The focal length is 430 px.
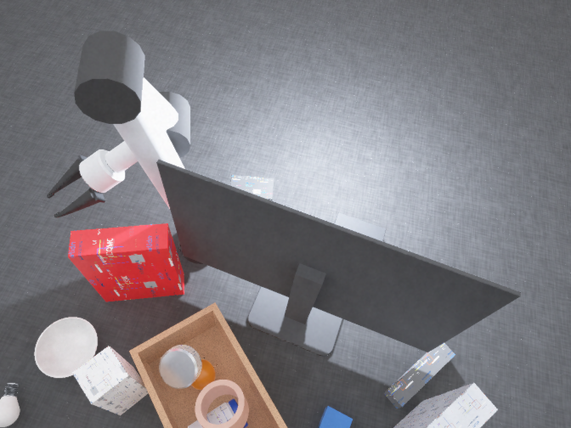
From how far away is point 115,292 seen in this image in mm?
1006

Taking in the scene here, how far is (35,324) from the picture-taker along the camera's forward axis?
1009 millimetres

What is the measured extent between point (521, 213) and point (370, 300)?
27.37 inches

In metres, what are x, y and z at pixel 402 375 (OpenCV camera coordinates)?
(0.273, 0.379, 1.016)

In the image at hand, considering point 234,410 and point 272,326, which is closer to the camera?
point 234,410

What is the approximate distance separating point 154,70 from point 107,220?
586 mm

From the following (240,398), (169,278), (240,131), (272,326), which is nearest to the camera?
(240,398)

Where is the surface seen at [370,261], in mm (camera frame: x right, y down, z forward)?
(143, 80, 735)

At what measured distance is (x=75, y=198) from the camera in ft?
3.898

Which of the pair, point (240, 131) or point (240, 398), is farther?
point (240, 131)

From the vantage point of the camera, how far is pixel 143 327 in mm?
1028

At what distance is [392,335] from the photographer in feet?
3.192

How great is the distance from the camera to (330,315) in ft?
3.515

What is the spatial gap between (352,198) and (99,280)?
711 millimetres

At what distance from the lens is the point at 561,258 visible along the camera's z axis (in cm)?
122.0

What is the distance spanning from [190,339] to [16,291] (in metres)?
0.449

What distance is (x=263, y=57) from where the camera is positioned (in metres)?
1.536
